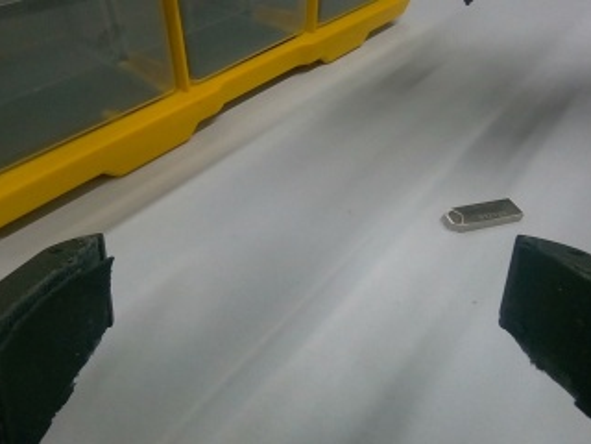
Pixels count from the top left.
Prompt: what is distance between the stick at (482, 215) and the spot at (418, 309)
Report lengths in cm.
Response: 6.7 centimetres

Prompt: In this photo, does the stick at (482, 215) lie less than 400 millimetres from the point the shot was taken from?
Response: yep

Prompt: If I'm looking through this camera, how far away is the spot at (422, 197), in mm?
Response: 219 millimetres

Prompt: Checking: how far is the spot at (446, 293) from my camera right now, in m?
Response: 0.176 metres

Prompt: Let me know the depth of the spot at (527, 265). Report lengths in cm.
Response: 7.5 centimetres

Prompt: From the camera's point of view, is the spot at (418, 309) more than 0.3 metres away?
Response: nope

